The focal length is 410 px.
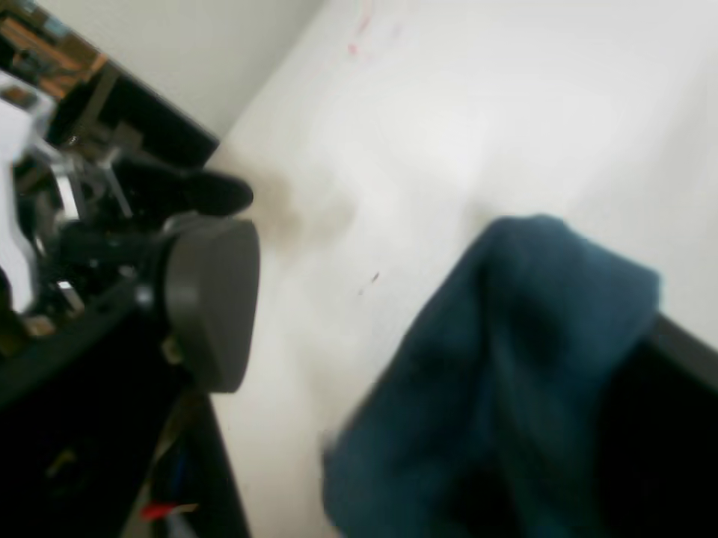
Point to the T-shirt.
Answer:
(514, 359)

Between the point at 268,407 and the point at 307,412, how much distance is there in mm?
44

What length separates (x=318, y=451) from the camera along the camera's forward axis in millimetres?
283

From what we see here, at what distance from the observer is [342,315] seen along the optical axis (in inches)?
12.51

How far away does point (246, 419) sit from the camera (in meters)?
0.34

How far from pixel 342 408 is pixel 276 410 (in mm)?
68

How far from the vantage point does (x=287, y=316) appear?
0.36m

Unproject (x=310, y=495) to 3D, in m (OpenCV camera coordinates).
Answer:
(-0.032, 0.150, 0.272)

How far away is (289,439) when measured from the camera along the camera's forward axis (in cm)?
30.3

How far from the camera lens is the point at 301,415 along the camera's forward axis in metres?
0.31

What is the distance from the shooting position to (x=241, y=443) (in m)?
0.33

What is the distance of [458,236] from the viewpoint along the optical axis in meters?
0.28

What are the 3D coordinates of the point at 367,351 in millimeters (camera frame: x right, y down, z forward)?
(6, 58, 289)
